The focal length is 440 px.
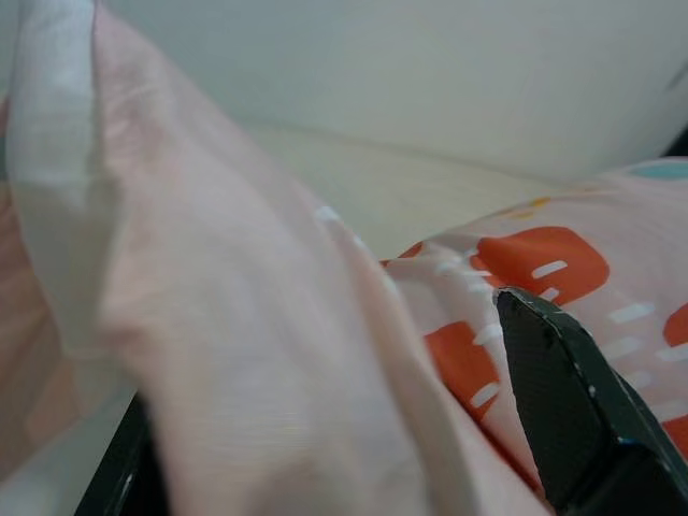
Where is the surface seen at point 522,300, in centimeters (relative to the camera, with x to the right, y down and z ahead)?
(3.9, 0.9, 9.7)

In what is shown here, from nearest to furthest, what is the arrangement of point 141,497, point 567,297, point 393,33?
1. point 141,497
2. point 567,297
3. point 393,33

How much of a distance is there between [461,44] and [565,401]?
0.916 metres

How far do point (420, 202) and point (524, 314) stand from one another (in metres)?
0.692

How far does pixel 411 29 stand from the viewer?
81.5 cm

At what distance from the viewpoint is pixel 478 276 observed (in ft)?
0.722

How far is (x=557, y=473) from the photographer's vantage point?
0.078m

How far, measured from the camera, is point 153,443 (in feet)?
0.221

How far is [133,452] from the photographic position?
6.3 centimetres

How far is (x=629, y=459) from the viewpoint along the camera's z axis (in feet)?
0.213

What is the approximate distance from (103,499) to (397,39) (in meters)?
0.885

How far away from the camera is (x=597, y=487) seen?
0.068 meters

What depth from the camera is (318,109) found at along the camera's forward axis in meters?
0.852

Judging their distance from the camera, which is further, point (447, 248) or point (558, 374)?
point (447, 248)

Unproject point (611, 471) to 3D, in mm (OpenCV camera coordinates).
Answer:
(40, 32, 67)

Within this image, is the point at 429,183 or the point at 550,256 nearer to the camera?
the point at 550,256

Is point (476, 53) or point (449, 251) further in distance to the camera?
point (476, 53)

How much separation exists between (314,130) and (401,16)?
0.260m

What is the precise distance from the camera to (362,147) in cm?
87.6

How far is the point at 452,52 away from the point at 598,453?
3.021 ft

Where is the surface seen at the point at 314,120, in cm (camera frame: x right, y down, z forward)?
(-6.7, -27.0, 86.4)

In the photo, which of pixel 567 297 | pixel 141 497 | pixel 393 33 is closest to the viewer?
pixel 141 497

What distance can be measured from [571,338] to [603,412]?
0.61 inches
